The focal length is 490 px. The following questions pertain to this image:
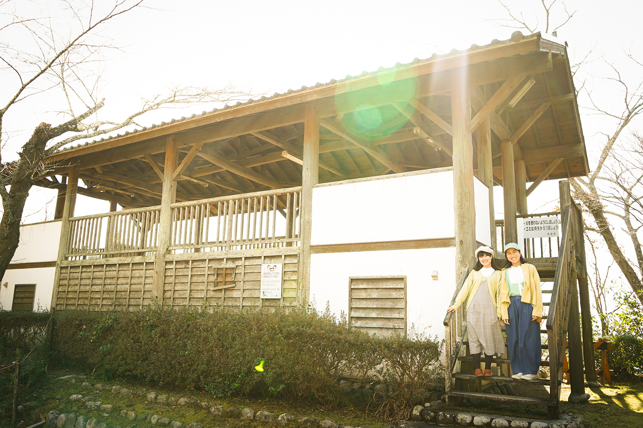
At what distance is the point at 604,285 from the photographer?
71.8ft

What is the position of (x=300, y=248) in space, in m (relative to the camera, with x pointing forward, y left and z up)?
(9.77, 0.42, -0.70)

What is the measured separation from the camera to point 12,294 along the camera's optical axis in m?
14.8

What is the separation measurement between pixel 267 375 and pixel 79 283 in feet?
27.9

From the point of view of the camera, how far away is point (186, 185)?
18141 millimetres

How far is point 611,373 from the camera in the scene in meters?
10.9

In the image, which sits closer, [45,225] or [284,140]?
[284,140]

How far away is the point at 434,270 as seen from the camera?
323 inches

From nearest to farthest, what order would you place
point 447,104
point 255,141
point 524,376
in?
1. point 524,376
2. point 447,104
3. point 255,141

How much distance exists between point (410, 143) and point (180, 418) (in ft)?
29.4

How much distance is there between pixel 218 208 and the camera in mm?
11086

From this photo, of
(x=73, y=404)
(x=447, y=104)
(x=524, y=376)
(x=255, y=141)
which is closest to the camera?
(x=524, y=376)

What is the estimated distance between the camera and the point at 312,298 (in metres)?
9.38

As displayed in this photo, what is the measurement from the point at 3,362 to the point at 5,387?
4.01 ft

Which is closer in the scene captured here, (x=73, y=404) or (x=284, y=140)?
(x=73, y=404)

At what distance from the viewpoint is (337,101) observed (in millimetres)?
9953

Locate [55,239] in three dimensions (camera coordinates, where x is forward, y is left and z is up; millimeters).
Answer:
(14195, 7699, -726)

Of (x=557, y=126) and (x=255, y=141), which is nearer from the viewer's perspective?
(x=557, y=126)

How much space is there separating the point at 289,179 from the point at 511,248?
1048 cm

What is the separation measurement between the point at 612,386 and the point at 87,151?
13626 millimetres

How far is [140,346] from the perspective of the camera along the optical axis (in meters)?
8.73

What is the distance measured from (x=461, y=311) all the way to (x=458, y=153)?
2.66m

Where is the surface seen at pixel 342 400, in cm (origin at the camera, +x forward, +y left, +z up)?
(714, -30, -273)
